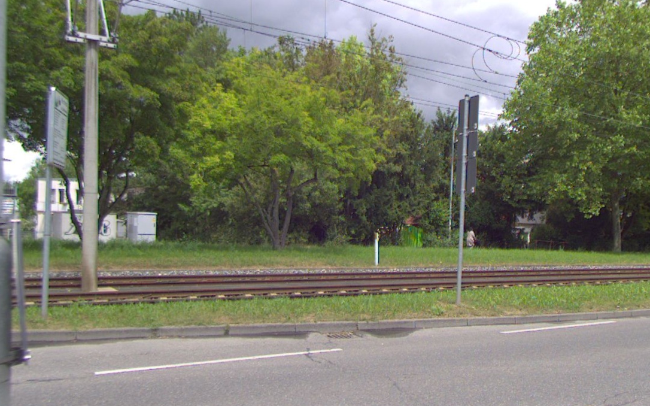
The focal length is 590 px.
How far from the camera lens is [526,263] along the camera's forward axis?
25191 millimetres

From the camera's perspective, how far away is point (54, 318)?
8225 millimetres

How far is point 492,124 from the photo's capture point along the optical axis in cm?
4505

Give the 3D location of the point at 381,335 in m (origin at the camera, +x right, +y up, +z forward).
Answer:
(0.83, -1.86, 8.50)

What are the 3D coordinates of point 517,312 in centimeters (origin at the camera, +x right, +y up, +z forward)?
(342, -187, 1025)

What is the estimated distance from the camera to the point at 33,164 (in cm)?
6644

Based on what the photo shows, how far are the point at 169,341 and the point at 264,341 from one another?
123 cm

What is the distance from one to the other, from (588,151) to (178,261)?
26153 millimetres

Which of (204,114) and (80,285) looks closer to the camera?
(80,285)

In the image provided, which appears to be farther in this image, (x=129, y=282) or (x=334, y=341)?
(x=129, y=282)

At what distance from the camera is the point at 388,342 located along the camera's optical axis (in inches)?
313

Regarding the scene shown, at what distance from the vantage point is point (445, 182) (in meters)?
39.8

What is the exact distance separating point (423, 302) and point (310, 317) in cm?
229

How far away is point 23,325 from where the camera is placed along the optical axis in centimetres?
784

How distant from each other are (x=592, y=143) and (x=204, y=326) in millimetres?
31785

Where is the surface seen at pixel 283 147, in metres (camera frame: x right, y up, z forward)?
(-1.50, 1.95, 21.83)

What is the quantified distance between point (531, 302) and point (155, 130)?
1455 cm

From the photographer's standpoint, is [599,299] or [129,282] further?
[129,282]

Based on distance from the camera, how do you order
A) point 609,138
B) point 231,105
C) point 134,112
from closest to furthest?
point 134,112 → point 231,105 → point 609,138

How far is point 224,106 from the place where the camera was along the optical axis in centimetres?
2183

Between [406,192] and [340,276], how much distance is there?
20041 mm

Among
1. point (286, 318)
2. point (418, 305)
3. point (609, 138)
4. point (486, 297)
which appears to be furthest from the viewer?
point (609, 138)

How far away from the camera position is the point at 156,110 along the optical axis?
69.9 feet
